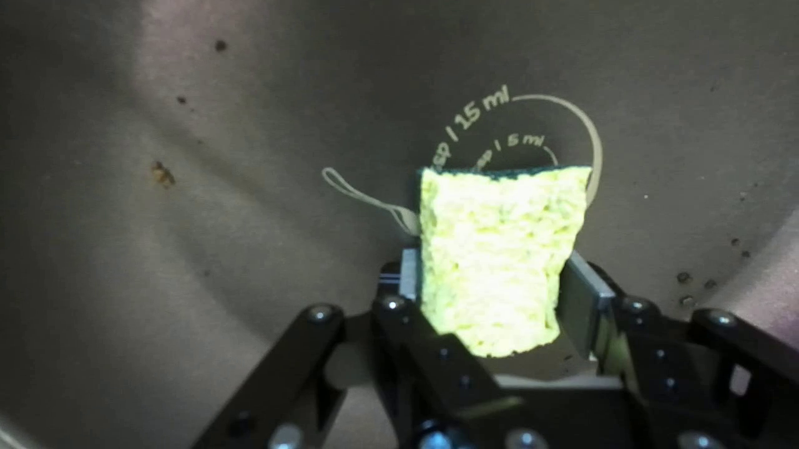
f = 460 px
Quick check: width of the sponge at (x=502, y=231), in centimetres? Around 4.6 cm across.
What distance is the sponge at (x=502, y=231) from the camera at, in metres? The camera is 0.142 m from the sponge at (x=502, y=231).
